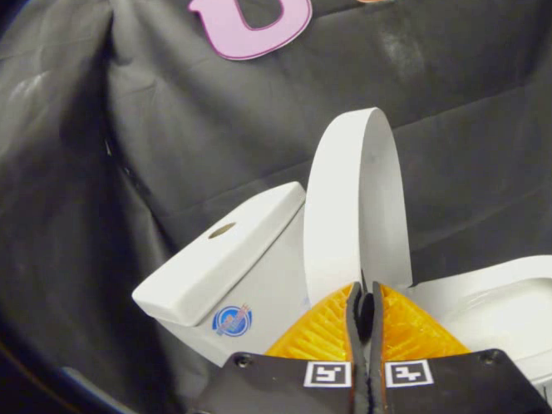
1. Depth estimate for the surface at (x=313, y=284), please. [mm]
144
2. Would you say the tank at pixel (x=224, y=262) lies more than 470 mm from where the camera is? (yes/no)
No.
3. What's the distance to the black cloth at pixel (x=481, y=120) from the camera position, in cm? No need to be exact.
52
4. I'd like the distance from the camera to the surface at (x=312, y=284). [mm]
145
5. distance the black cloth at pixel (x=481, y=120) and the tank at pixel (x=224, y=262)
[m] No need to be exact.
0.69
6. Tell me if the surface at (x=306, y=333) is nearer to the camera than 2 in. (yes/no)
No.
